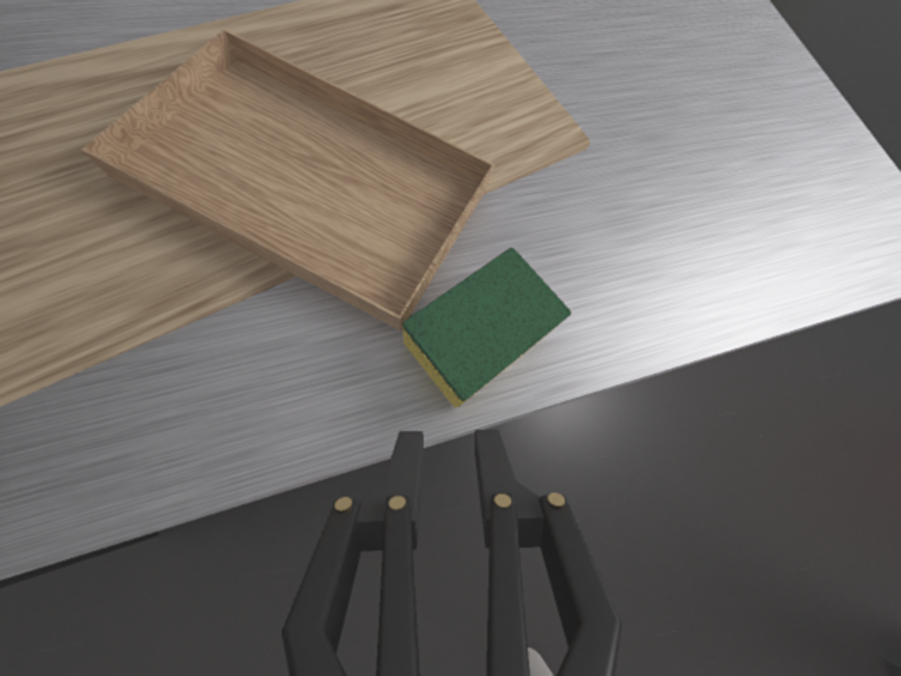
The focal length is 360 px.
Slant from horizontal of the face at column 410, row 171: 0 deg
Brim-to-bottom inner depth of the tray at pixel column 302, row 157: 2 centimetres
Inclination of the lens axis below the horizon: 71 deg
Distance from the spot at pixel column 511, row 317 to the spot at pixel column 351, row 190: 17 centimetres
